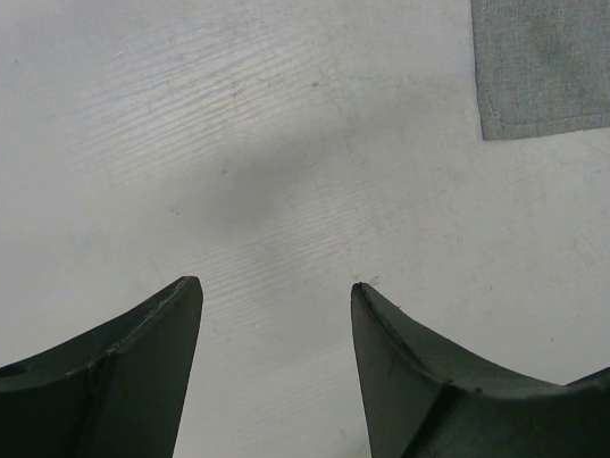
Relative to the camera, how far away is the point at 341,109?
0.879ft

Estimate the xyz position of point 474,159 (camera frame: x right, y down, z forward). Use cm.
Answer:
(10.7, -4.4, 28.6)

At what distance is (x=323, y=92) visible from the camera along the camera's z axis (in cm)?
26.4

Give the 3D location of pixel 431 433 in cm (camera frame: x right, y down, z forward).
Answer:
(1.9, 3.1, 6.7)

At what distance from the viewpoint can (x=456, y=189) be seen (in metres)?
0.289

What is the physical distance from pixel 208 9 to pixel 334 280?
176mm

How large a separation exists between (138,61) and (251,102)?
0.066 meters

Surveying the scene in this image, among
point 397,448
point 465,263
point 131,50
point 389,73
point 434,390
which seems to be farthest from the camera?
point 465,263

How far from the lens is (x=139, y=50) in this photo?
0.245 m

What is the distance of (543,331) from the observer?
32.2 centimetres

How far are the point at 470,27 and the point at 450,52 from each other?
18 mm

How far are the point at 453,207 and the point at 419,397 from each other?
0.774ft

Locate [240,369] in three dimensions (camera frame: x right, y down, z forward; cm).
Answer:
(-4.3, 9.4, 29.6)

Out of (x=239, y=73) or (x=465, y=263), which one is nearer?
(x=239, y=73)

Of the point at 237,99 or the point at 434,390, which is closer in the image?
the point at 434,390

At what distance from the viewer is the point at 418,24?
0.865 feet

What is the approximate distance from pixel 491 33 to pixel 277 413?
0.916 feet

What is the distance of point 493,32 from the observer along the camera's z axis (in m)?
0.271

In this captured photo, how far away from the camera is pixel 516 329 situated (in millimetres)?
319

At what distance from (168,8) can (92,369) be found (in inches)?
8.89

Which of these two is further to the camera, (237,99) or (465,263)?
(465,263)

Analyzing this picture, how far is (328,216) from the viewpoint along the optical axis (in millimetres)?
281

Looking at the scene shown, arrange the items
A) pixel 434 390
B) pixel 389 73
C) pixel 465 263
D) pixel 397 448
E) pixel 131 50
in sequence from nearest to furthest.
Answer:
pixel 434 390, pixel 397 448, pixel 131 50, pixel 389 73, pixel 465 263
